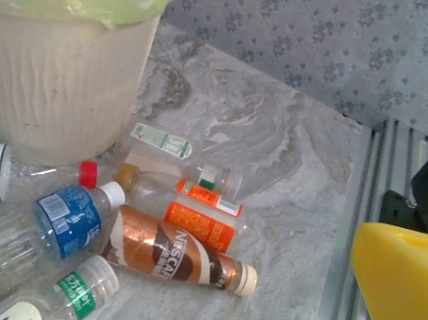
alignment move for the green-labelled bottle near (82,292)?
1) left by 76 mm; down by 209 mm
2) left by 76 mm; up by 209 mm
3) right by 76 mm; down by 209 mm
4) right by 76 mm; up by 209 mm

1) left by 76 mm; down by 209 mm

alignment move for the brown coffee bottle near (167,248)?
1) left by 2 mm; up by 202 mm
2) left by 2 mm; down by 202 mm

2) left by 2 mm; down by 202 mm

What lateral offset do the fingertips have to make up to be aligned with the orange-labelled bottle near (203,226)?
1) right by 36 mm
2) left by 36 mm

1) right by 36 mm

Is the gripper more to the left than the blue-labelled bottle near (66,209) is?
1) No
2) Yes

1) No

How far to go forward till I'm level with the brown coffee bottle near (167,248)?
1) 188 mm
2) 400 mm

1) 188 mm

